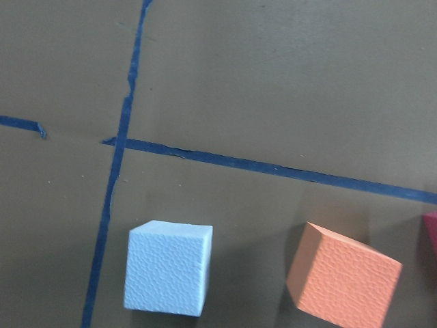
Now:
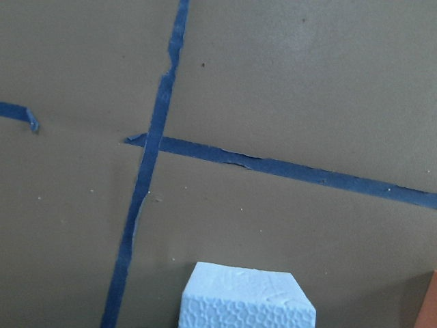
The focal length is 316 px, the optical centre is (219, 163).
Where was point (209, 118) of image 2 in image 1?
[157, 125]
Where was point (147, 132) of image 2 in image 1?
[116, 136]
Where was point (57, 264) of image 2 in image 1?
[62, 224]
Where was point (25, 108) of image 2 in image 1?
[36, 122]
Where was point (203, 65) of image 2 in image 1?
[151, 89]
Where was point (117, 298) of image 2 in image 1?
[102, 245]
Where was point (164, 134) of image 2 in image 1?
[127, 137]
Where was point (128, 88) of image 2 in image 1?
[102, 107]
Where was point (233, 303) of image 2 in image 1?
[158, 235]
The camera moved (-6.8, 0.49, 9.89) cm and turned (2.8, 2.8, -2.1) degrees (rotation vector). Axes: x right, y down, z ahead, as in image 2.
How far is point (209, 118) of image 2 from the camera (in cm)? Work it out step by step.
Same point in image 1: (157, 125)
Lens distortion: small
Corrected for the turn = (157, 125) rotated by (-2.8, -2.8, 2.1) degrees = (142, 138)
Parallax in x = 142 - 209 = -67 px
Pixels from centre = 142 - 219 = -77 px
Depth = (focal length * move right - pixels from centre * move ahead) / parallax = (316 * (-6.8) - (-77) * 9.89) / (-67) = (-2148.8 - (-761.53)) / (-67) = -1387.27 / (-67) = 20.7 cm
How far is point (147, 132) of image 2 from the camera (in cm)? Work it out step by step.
Same point in image 1: (116, 136)
Lens distortion: small
Corrected for the turn = (116, 136) rotated by (-2.8, -2.8, 2.1) degrees = (100, 147)
Parallax in x = 100 - 147 = -47 px
Pixels from centre = 100 - 219 = -119 px
Depth = (focal length * move right - pixels from centre * move ahead) / parallax = (316 * (-6.8) - (-119) * 9.89) / (-47) = (-2148.8 - (-1176.91)) / (-47) = -971.89 / (-47) = 20.7 cm
